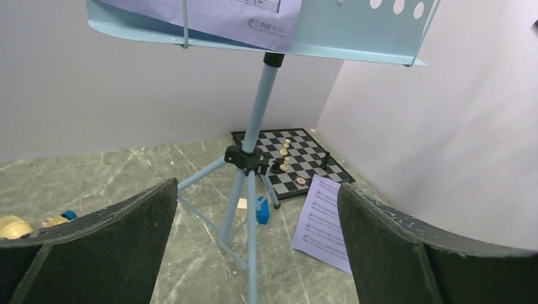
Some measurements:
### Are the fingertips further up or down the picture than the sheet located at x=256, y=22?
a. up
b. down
b

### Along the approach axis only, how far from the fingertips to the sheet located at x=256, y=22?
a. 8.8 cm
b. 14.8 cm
b

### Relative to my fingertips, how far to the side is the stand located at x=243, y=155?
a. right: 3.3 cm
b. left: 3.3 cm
b

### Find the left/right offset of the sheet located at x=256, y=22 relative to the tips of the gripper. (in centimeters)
left: 0.5 cm

